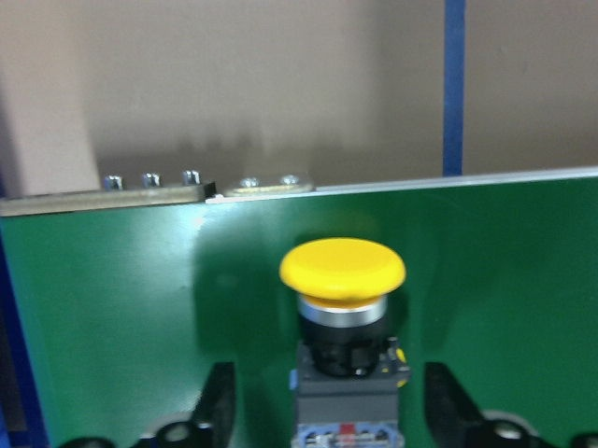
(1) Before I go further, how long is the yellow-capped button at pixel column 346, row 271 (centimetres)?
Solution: 4.3 cm.
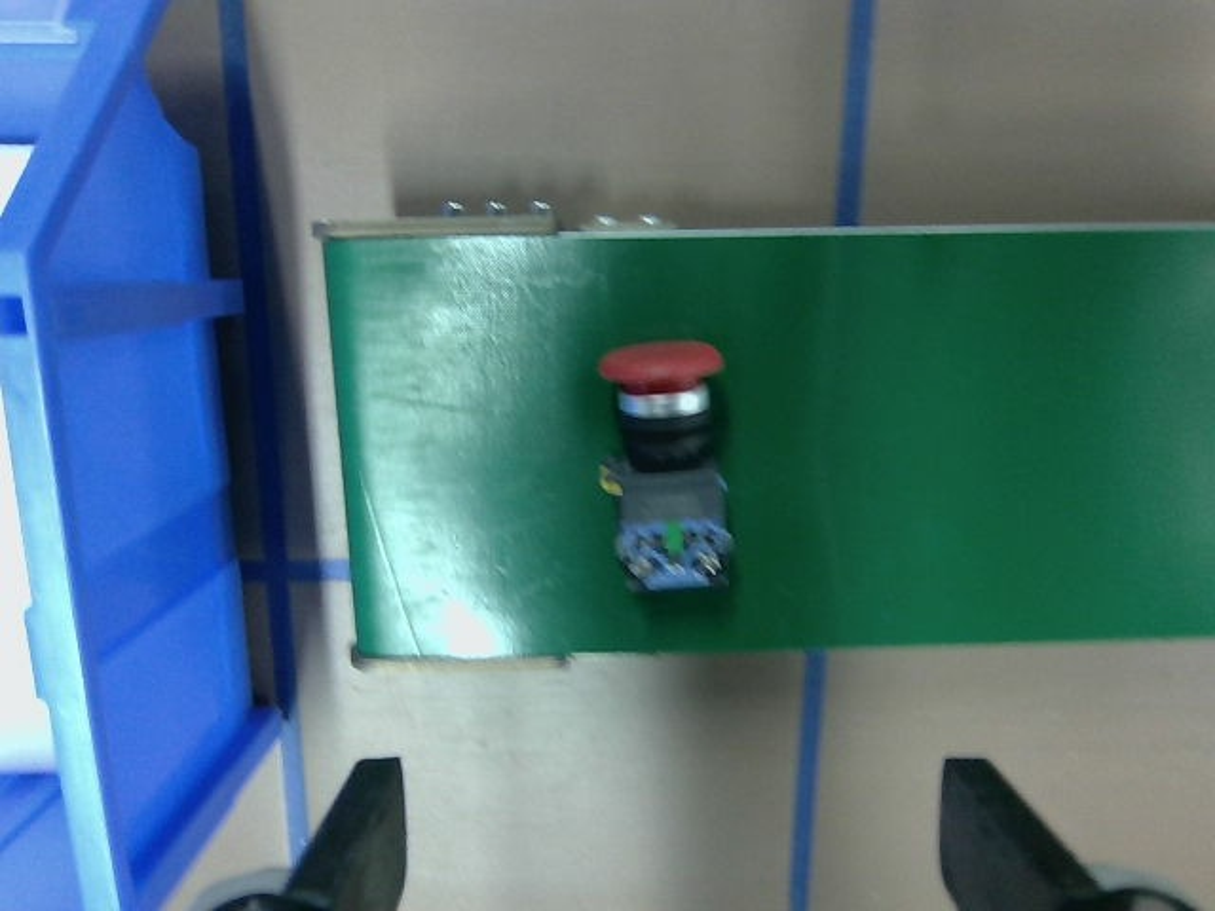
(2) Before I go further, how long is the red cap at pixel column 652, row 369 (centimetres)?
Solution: 4.0 cm.
